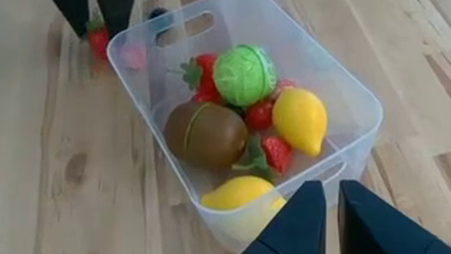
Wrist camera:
Query: With respect to the produce at (x=204, y=128), what is the relative position of the yellow lemon at (x=299, y=111) along the camera's left/right, up/down and forward/back axes?
Result: right 0.072m; up 0.013m; back 0.024m
Query: Is the produce at (x=204, y=128) too wide to fit between gripper fingers opened all the way to 0.04m? Write 1 for yes and 0 for no.
Result: 1
Query: Is the yellow lemon at (x=299, y=111) wider than what fits between fingers that open to 0.03m? Write 1 for yes and 0 for no.
Result: 1
